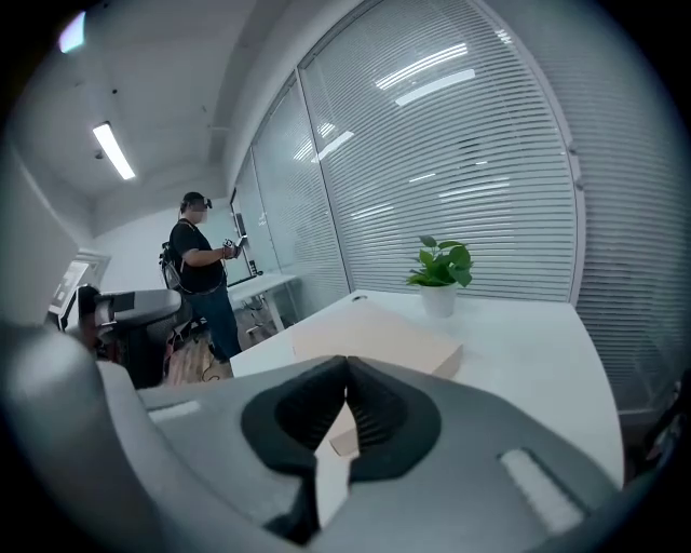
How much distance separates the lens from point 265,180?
1463 mm

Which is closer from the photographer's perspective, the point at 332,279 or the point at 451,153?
the point at 451,153

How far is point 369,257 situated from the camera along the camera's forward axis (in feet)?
2.882

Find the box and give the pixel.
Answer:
[379, 335]

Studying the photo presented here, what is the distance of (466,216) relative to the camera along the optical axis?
0.491m

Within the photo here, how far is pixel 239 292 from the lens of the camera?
1.453 metres

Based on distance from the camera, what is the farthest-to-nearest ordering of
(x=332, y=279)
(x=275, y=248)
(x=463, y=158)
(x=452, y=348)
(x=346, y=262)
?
(x=275, y=248) > (x=332, y=279) > (x=346, y=262) > (x=463, y=158) > (x=452, y=348)

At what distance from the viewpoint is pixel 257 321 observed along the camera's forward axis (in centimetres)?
227.2

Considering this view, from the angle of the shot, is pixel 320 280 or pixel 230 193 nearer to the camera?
pixel 320 280

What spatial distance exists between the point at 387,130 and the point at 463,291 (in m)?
0.762

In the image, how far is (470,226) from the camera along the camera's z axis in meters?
0.494

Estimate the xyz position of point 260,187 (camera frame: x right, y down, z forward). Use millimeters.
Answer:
(-982, -1017, 1586)

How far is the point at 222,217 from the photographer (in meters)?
2.965

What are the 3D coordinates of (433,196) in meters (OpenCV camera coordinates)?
(0.335, -0.313, 0.550)

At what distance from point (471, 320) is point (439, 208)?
42.4cm

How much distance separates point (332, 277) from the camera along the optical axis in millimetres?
1177

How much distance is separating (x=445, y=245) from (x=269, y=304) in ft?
4.955

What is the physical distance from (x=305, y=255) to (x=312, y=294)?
369 millimetres
